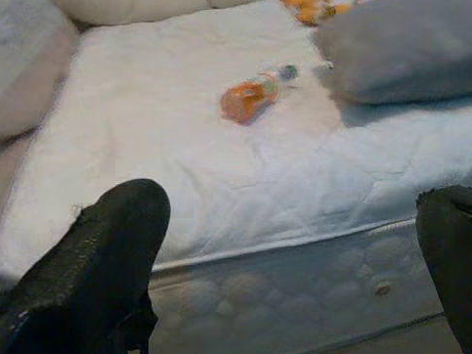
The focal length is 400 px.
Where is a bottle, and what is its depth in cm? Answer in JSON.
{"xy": [243, 100], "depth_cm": 62.8}
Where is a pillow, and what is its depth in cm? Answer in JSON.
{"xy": [458, 39], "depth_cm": 57.2}
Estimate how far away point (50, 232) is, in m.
0.467
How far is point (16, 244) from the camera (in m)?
0.454
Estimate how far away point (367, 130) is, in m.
0.584
